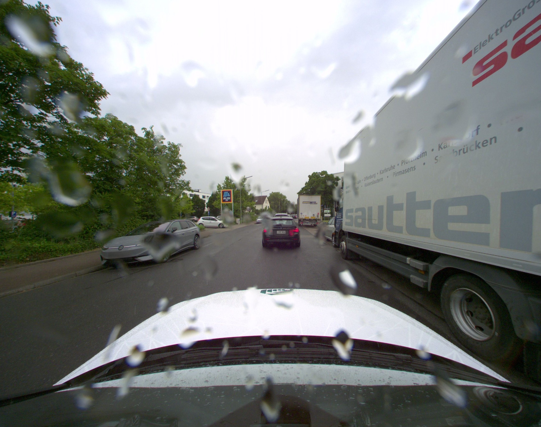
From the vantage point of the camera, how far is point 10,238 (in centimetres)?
764

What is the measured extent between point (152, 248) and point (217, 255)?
2.20m

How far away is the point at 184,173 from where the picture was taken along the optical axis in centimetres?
2044

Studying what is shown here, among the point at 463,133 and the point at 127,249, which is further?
the point at 127,249

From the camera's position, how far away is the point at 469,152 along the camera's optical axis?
2203mm

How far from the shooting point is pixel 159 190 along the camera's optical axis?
46.2 ft

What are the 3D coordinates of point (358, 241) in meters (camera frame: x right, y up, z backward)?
(2.28, -0.79, -5.49)

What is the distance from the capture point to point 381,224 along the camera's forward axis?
159 inches

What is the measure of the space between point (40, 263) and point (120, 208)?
14.7 feet

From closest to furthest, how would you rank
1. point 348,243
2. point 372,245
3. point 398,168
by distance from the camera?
point 398,168 → point 372,245 → point 348,243

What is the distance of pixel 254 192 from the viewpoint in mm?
56837

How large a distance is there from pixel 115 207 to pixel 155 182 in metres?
3.61

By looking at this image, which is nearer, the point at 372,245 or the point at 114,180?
the point at 372,245

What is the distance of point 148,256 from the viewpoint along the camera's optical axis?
654cm

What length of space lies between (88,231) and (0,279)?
411cm

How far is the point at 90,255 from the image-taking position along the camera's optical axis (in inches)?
329

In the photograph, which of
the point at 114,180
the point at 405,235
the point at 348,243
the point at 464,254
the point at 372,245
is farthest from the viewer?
the point at 114,180

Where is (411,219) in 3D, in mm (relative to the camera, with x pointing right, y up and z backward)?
(2125, -115, -3138)

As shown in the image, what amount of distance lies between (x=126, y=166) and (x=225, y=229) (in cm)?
1275

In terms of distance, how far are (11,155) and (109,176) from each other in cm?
342

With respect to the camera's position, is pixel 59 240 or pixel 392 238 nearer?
pixel 392 238

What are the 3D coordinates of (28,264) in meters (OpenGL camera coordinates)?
(-8.18, -1.72, -6.72)

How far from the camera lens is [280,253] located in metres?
8.37
